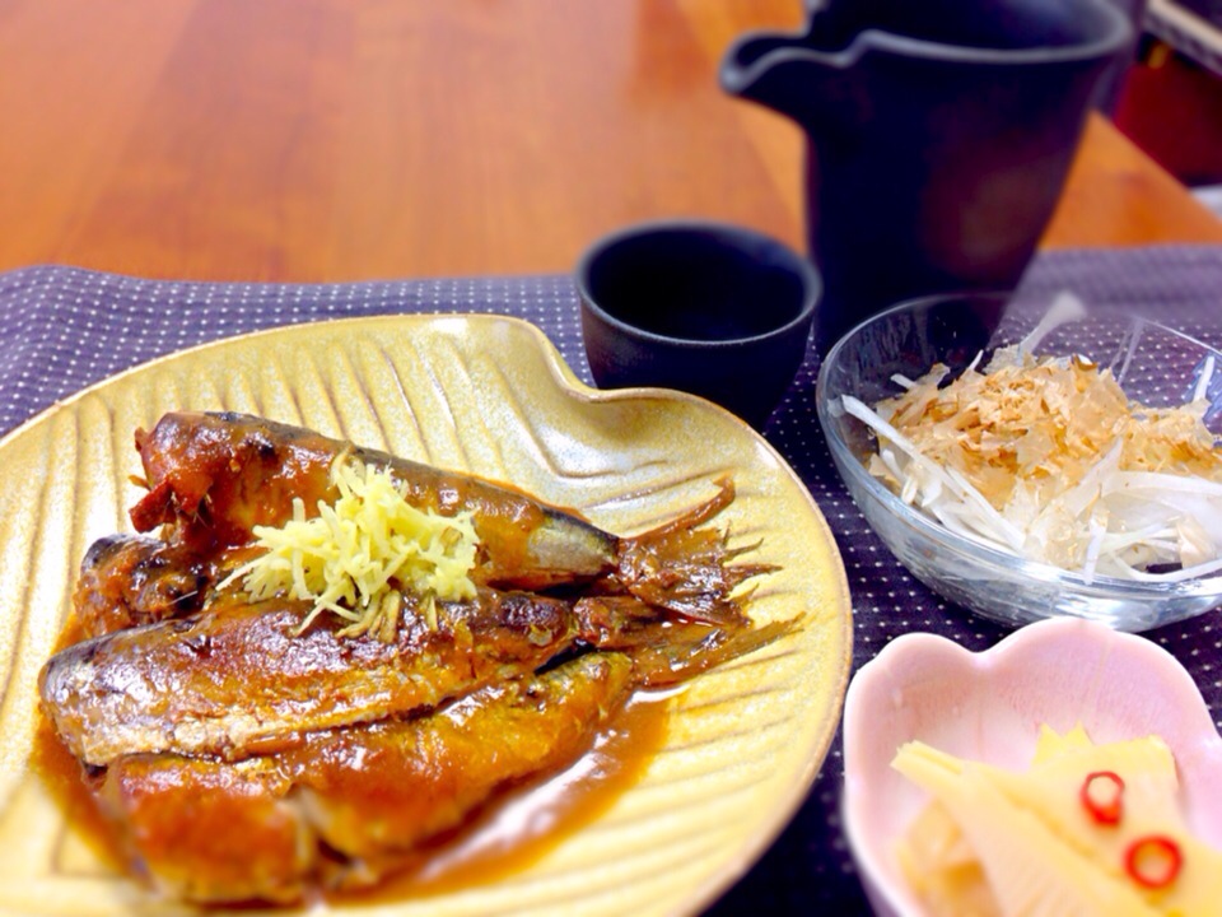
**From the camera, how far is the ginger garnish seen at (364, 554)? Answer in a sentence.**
In camera coordinates, the ginger garnish seen at (364, 554) has a depth of 246 millimetres.

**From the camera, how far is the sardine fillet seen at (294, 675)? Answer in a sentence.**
In camera coordinates, the sardine fillet seen at (294, 675) has a depth of 236 millimetres.

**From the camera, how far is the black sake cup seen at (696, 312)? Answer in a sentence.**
In camera coordinates, the black sake cup seen at (696, 312) has a depth of 314 millimetres.

